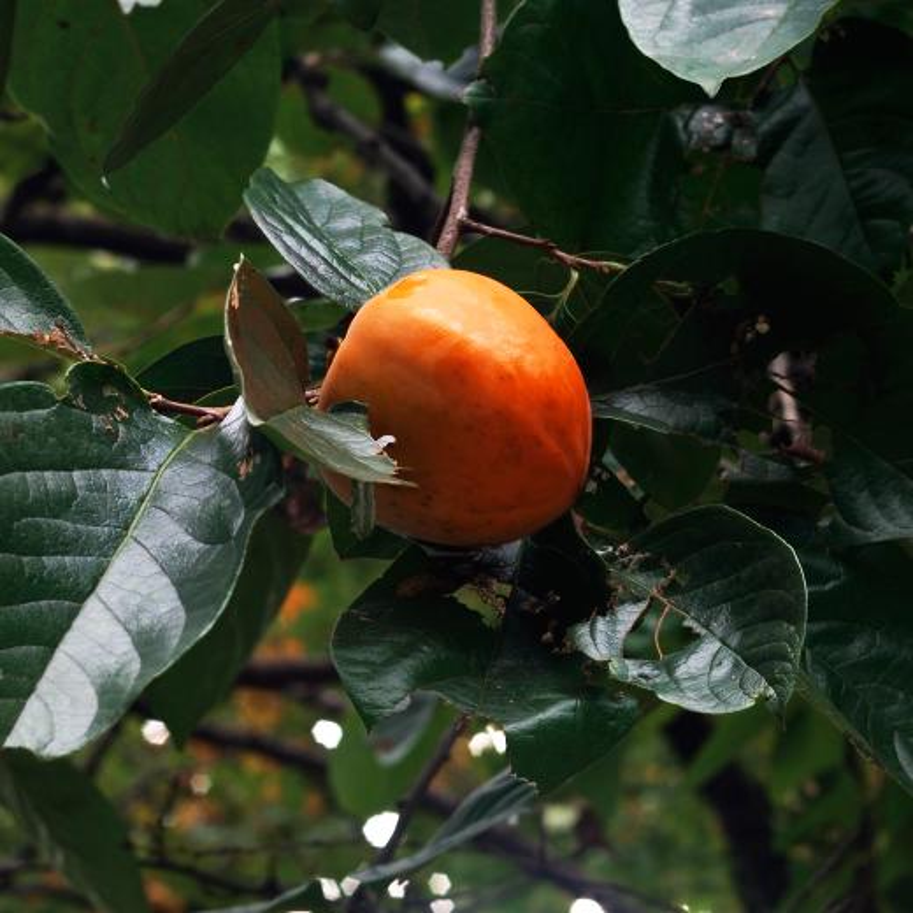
depth from camera for the ripe orange fruit located at x=466, y=409
It's roughly 22.2 in from the lens.
Set the gripper width for the ripe orange fruit located at x=466, y=409: how wide is it?
Looks like 2.7 in.
